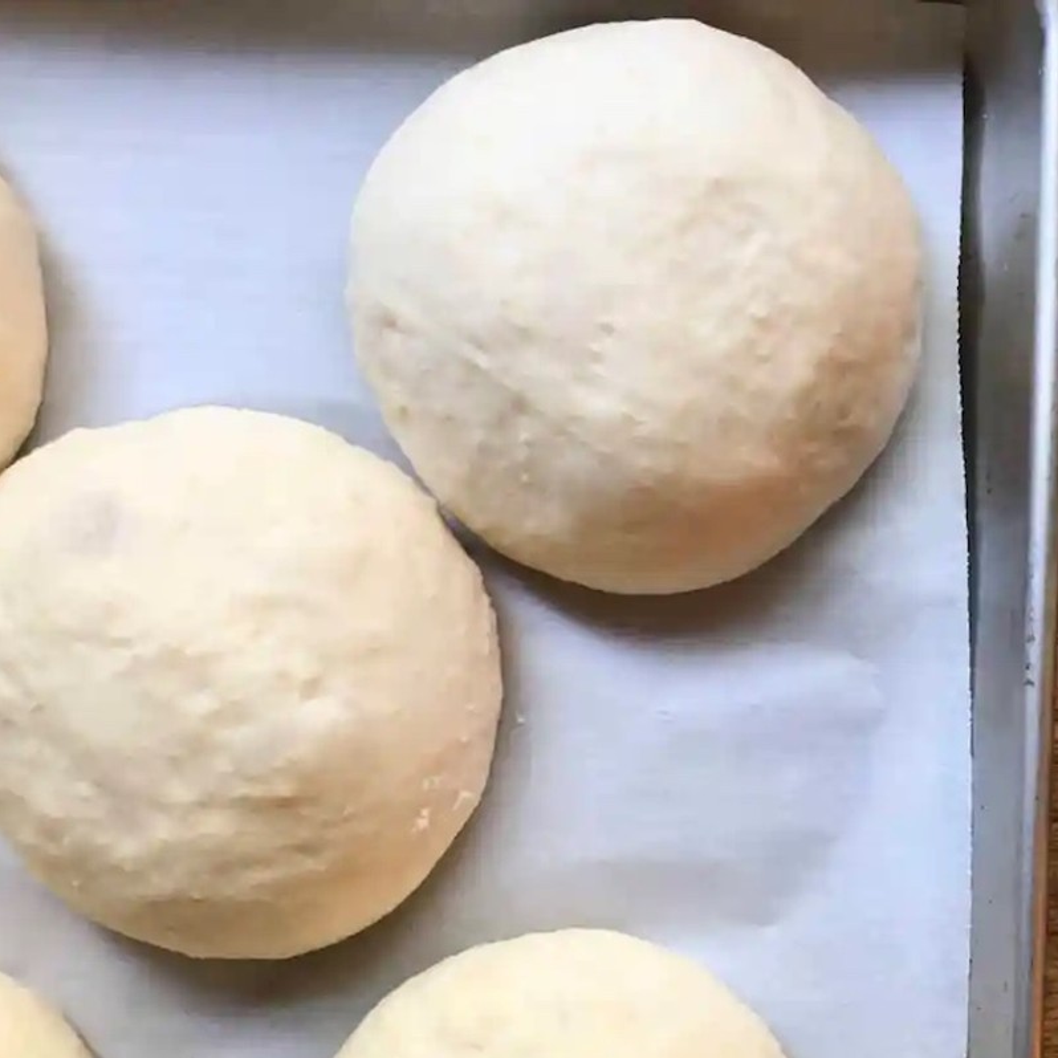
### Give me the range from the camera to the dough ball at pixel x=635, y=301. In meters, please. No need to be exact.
0.51

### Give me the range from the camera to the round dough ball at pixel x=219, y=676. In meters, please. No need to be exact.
0.50

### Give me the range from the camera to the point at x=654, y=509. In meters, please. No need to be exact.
0.52

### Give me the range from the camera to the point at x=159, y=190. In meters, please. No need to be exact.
0.54

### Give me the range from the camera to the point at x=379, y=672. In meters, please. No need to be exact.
0.51

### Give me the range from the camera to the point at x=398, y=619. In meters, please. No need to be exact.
0.52

